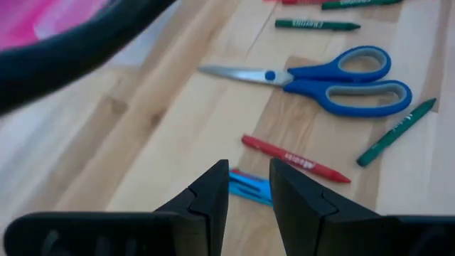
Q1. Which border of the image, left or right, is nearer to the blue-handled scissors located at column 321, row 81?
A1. right

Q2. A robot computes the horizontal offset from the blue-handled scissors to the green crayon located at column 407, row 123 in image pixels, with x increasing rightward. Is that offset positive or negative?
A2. positive

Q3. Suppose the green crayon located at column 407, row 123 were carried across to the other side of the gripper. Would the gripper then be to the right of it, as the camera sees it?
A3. yes

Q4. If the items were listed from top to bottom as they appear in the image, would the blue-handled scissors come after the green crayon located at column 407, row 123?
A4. no

